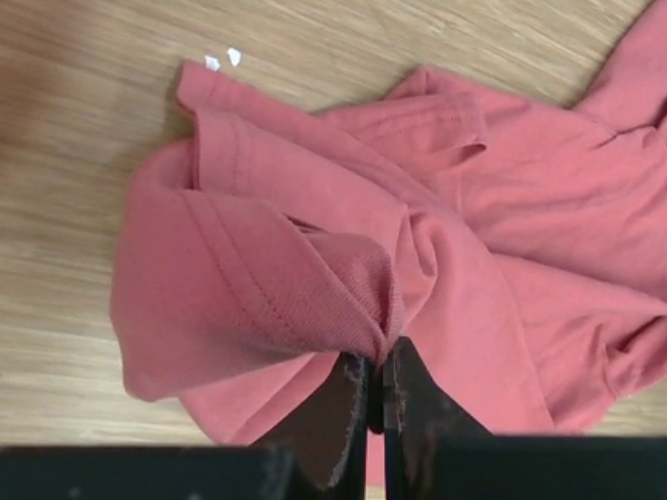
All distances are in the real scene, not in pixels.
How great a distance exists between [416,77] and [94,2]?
0.455 ft

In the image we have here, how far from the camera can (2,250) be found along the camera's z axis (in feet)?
0.795

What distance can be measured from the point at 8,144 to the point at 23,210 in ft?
0.082

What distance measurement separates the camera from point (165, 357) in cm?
19.1

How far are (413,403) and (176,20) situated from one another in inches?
8.25

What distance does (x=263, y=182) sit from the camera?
0.799ft

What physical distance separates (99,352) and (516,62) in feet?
0.807

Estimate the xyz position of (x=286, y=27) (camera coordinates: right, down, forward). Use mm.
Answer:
(-20, -97, 270)

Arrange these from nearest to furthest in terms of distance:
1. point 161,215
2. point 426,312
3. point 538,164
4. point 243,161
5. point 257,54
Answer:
point 161,215
point 243,161
point 257,54
point 426,312
point 538,164

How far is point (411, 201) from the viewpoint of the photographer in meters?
0.282

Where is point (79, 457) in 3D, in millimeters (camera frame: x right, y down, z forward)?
(-14, 12, 35)

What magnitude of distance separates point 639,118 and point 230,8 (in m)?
0.238

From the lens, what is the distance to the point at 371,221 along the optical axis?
0.862 feet

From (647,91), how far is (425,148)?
6.03 inches

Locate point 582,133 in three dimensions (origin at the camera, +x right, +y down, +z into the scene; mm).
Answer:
(138, -65, 325)

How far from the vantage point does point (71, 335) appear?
254mm

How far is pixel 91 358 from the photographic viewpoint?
25.8 cm

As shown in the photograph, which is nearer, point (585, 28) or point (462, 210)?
point (462, 210)

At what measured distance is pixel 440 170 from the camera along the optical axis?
298mm

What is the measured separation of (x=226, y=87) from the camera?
0.258 metres

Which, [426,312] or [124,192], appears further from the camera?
[426,312]

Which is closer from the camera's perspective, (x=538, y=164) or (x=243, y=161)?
(x=243, y=161)

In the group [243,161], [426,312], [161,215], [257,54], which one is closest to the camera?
[161,215]
